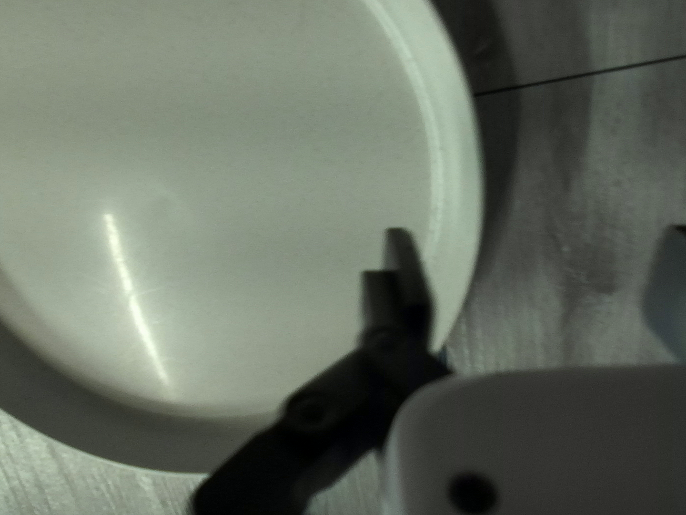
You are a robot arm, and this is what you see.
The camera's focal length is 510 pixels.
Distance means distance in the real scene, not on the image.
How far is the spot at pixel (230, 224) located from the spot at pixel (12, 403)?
About 13.6 cm apart.
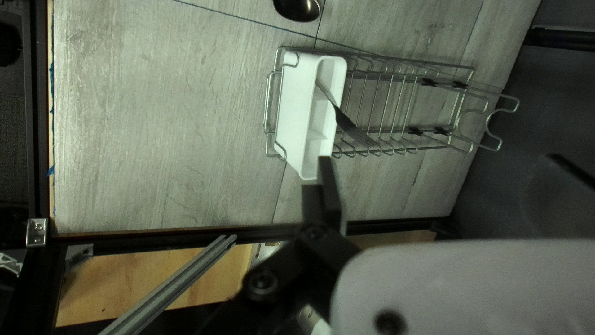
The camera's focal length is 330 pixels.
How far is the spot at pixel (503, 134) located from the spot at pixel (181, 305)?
About 74.0 cm apart.
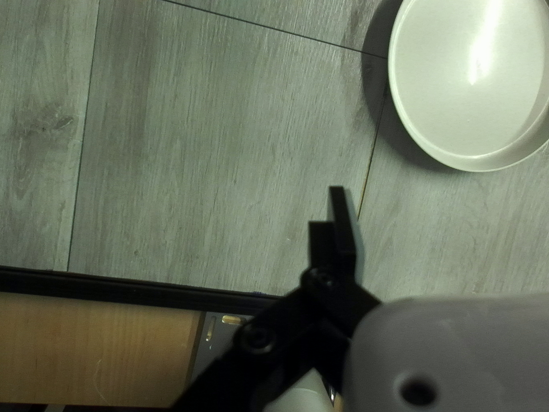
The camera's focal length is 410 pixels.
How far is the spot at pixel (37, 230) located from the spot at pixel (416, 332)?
About 45.8 cm apart.
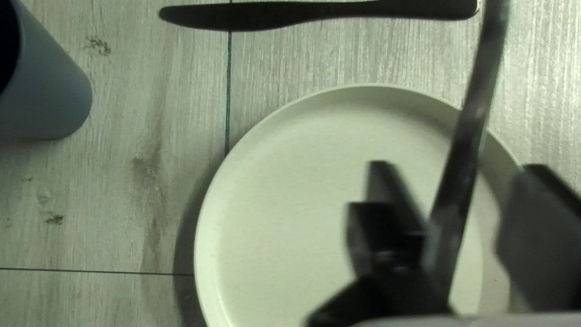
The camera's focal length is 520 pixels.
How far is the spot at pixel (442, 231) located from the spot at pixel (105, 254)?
About 31.8 cm apart.
